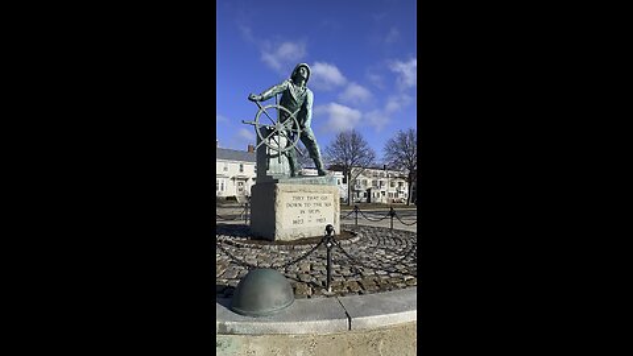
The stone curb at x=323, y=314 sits 3.68 m from the camera.
